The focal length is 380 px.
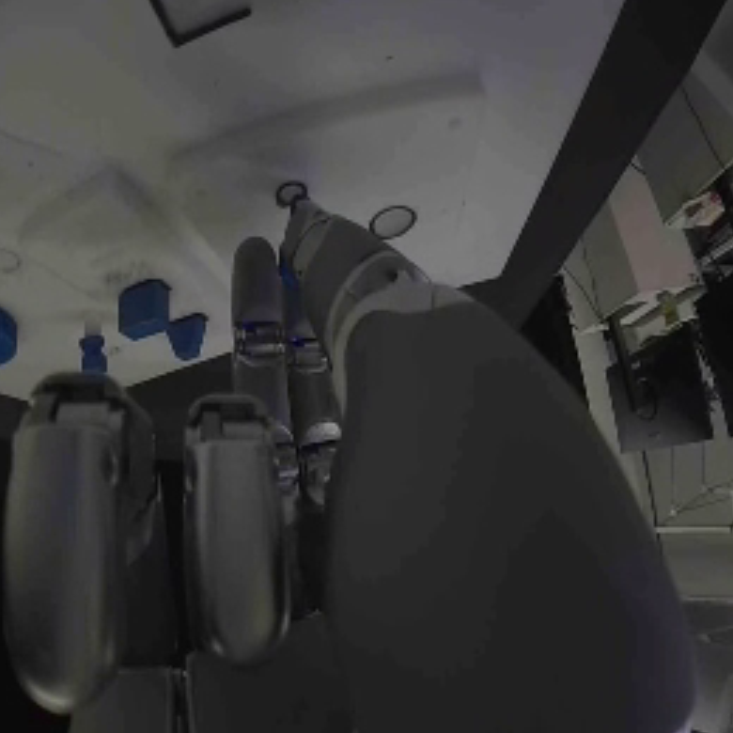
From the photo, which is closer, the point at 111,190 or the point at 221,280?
the point at 111,190

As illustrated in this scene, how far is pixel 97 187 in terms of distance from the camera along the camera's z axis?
4.20 inches

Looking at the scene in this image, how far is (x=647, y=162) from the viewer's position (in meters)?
0.792

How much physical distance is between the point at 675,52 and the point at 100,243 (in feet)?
0.784

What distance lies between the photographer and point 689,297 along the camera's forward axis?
121.5cm

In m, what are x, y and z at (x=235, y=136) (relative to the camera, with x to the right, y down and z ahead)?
(-0.042, -0.059, 0.109)

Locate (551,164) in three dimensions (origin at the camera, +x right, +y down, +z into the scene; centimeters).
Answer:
(8.8, -7.9, 15.9)

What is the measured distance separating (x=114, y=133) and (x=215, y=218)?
0.048 meters

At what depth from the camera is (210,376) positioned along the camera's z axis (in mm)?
304

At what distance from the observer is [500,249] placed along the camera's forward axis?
22.7cm

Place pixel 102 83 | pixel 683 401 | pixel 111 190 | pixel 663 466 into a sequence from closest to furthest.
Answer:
pixel 102 83, pixel 111 190, pixel 683 401, pixel 663 466

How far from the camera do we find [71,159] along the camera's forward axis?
94 millimetres

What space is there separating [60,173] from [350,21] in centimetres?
10.0

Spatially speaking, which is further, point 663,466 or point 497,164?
point 663,466

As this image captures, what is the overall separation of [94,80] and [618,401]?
1.719 metres

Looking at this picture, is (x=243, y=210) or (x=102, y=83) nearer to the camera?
(x=102, y=83)

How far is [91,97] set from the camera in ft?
0.265

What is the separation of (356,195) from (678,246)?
173.9cm

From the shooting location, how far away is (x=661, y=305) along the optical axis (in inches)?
51.31

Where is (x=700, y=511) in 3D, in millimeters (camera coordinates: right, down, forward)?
(2542, 866, 2099)

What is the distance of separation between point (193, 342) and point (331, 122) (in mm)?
125

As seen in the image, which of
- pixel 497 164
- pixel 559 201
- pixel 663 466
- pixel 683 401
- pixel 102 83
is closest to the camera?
pixel 102 83

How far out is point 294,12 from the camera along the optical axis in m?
0.081
